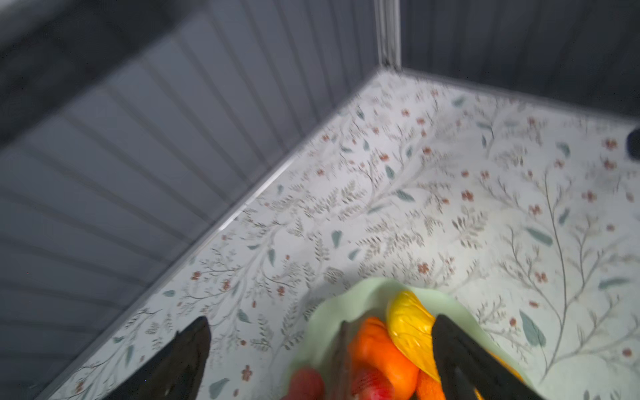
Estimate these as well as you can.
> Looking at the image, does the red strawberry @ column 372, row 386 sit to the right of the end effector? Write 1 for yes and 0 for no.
1
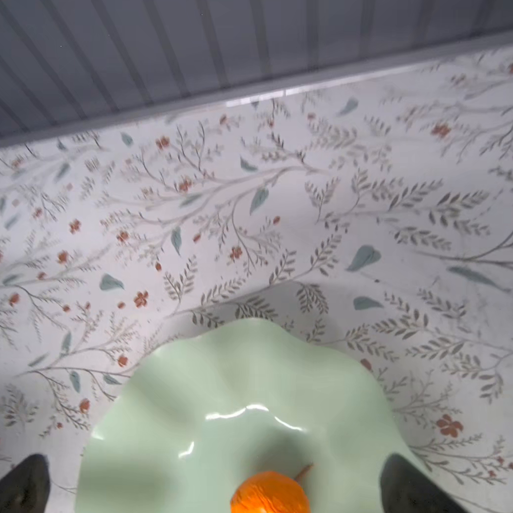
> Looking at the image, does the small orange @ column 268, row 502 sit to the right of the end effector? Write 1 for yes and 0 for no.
1
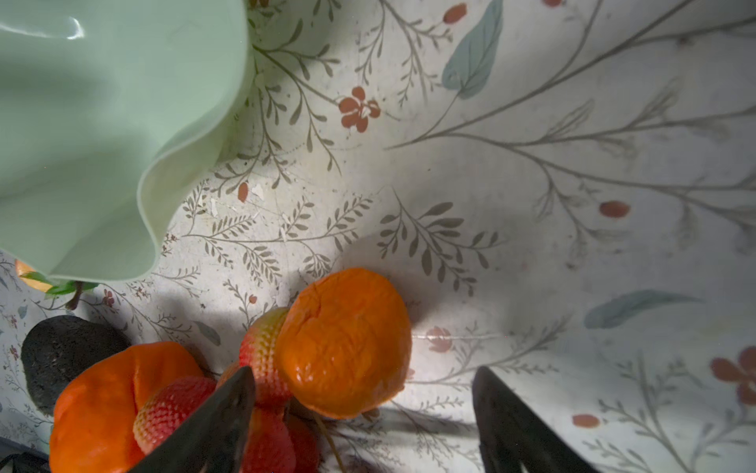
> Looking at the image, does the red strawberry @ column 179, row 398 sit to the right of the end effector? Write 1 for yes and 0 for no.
0
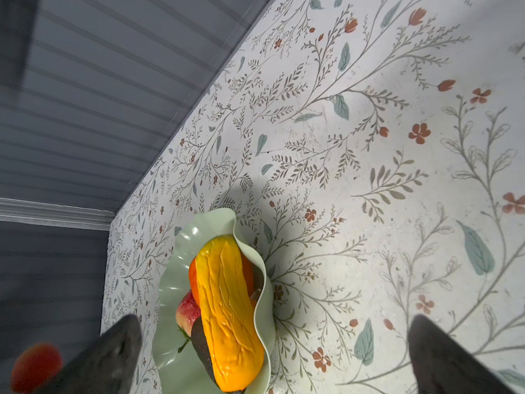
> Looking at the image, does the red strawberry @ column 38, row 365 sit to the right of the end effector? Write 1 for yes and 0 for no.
0
